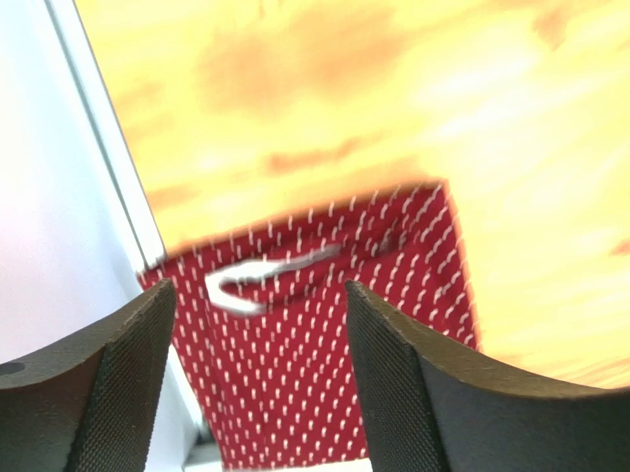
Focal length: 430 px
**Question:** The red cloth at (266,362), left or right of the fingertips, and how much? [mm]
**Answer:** right by 4 millimetres

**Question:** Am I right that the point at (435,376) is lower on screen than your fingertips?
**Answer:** yes

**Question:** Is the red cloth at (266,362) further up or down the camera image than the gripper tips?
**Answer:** down

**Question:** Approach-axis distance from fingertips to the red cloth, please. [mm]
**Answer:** roughly 64 millimetres

